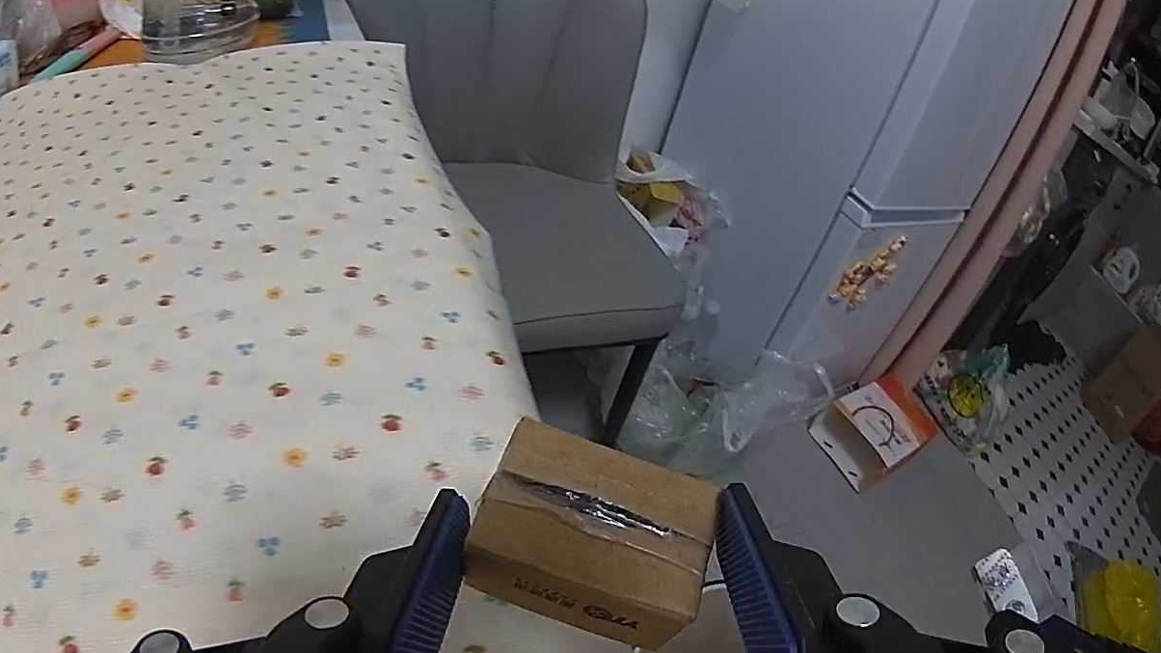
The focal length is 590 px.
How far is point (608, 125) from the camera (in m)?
0.933
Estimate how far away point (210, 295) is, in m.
0.221
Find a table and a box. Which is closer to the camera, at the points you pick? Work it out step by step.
Table: at (156, 312), depth ~ 20.6 cm
Box: at (590, 549), depth ~ 10.5 cm
Compare the depths: 10.5 < 20.6
Answer: box
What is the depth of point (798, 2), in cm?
86.5
